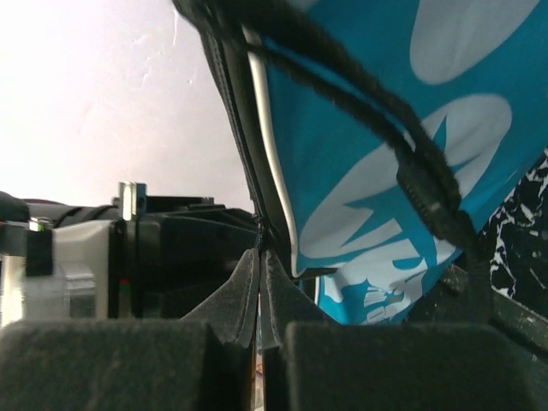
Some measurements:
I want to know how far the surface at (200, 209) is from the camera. 226 millimetres
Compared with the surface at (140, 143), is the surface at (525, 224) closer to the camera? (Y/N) Y
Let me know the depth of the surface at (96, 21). 610 millimetres
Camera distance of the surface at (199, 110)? 735 millimetres
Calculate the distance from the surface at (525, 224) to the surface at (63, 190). 713 millimetres
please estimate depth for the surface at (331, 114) 113 millimetres
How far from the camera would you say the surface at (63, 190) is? 685 millimetres
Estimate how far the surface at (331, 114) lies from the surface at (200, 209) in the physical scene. 133 millimetres
